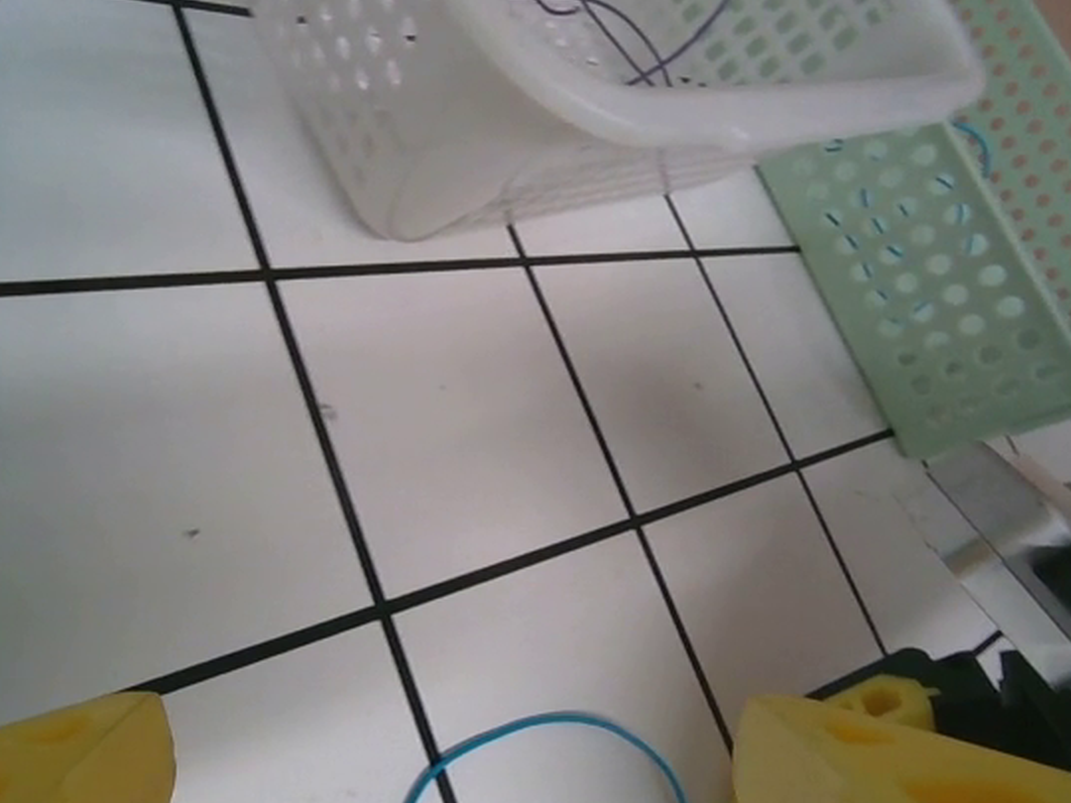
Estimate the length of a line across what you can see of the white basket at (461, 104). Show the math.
Actual span ≈ 22.4 cm
Opposite edges: (296, 102), (966, 102)
Span in pixels = 966 - 296 = 670 px
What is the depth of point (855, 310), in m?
0.37
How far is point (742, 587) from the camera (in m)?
0.28
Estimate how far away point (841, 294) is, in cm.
37.0
